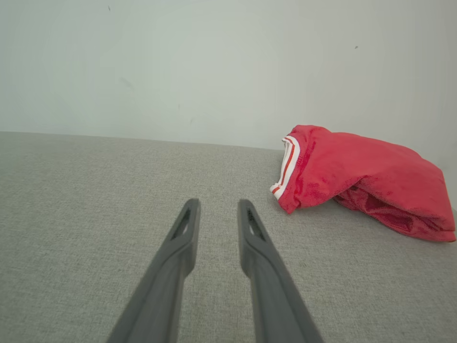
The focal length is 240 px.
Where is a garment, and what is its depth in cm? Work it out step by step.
Location: (370, 181)
Edges: (281, 165), (449, 198)
Apparent size = √((449 − 281)² + (198 − 165)²) = 171 px
Real size ≈ 18.5 cm
Distance from the camera = focal length × real size ÷ apparent size = 240 × 18.5 ÷ 171 = 26.0 cm
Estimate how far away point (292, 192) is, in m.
0.265
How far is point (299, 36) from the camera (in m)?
0.522
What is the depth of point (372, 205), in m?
0.265
